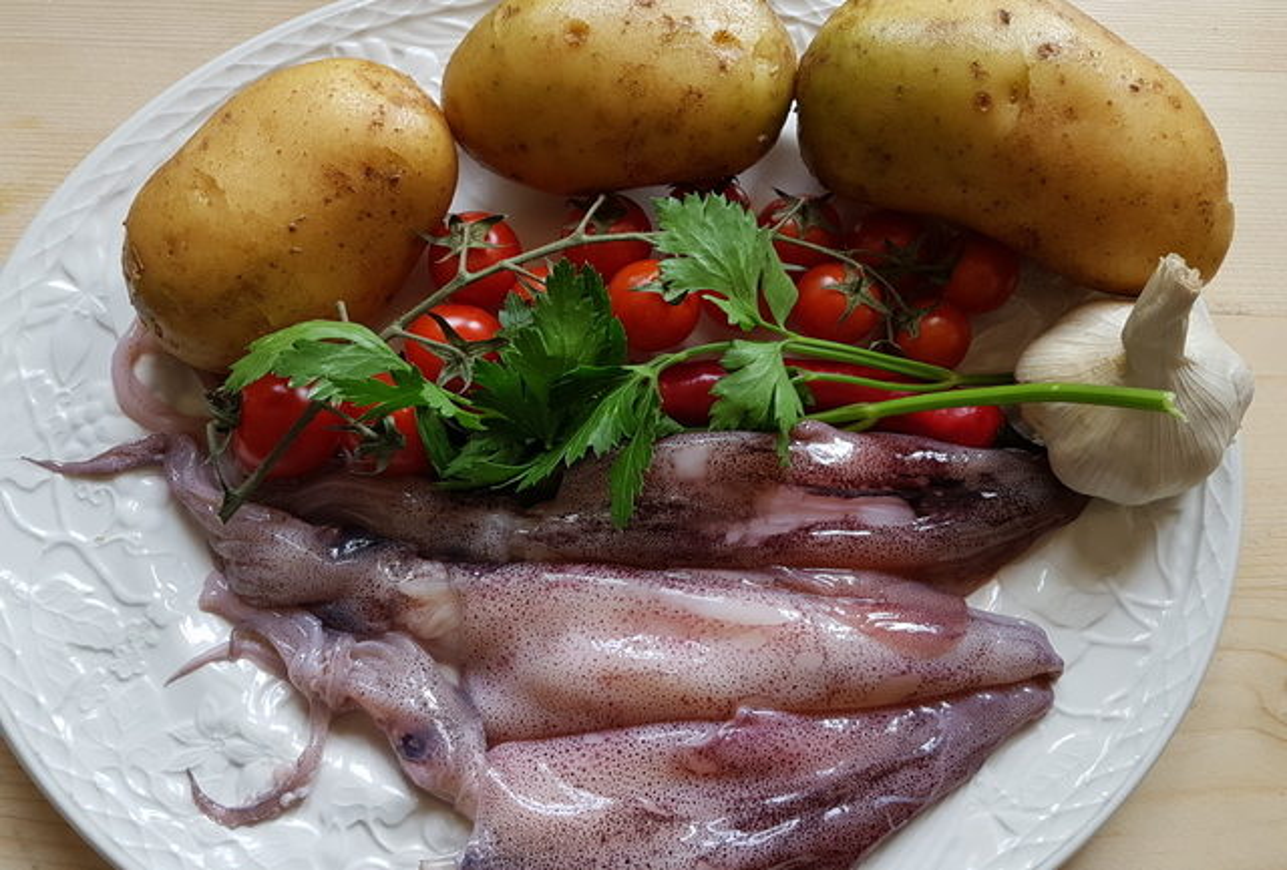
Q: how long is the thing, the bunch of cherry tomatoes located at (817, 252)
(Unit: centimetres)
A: Approximately 17.1 centimetres.
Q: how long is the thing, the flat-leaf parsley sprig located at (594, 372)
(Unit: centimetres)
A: Approximately 19.3 centimetres.
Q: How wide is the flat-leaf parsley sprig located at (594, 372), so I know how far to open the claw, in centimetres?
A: It measures about 5.8 centimetres.
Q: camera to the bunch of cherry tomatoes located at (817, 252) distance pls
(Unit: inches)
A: I'd estimate 15.4 inches.
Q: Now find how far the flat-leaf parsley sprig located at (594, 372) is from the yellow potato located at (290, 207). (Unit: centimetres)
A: Looks like 7.2 centimetres.
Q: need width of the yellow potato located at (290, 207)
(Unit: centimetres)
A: 5.3 centimetres or so.
